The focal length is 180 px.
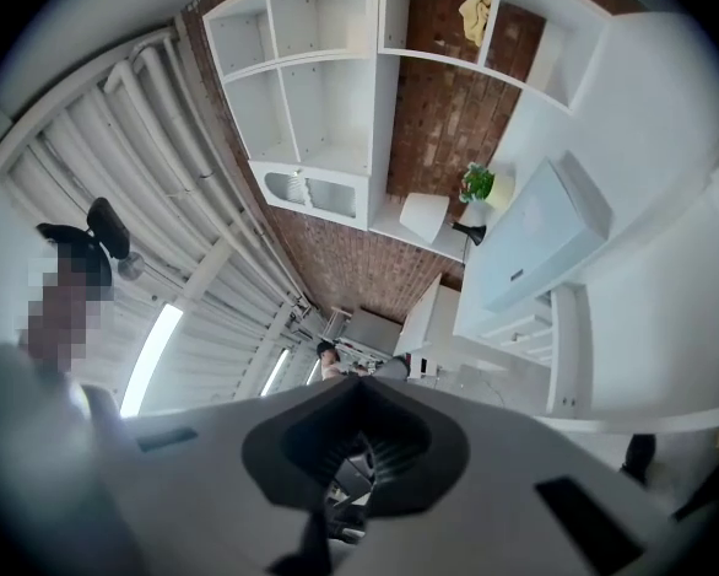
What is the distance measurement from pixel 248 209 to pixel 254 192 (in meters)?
0.176

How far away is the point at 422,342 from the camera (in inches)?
47.85

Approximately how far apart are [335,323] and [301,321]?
2.555 ft

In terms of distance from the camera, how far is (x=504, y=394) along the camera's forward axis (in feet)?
3.263

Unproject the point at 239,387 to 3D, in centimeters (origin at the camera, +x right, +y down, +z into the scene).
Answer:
(-214.2, 179.3, 276.5)

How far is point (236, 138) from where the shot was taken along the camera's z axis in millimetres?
990

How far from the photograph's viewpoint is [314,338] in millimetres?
4648

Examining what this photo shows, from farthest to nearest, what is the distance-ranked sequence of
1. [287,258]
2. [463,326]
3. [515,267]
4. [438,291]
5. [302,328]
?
[302,328], [287,258], [438,291], [463,326], [515,267]

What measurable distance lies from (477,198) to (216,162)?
1866mm

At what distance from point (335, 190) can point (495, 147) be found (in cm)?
72.0

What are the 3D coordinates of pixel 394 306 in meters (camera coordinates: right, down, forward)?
(0.463, 0.245, 2.418)

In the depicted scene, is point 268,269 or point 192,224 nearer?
point 192,224

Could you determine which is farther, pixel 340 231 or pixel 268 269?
pixel 268 269

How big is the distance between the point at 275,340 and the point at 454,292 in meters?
3.130

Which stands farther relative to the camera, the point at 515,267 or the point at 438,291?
the point at 438,291

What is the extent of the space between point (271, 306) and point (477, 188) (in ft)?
10.917

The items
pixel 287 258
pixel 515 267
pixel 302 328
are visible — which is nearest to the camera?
pixel 515 267

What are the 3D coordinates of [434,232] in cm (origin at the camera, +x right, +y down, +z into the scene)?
(30.8, -22.5, 70.6)

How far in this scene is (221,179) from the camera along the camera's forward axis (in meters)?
1.252

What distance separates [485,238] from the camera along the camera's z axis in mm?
664

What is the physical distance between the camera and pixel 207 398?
212.0 cm

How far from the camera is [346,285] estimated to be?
8.181 feet

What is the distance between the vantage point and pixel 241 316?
2.484 m
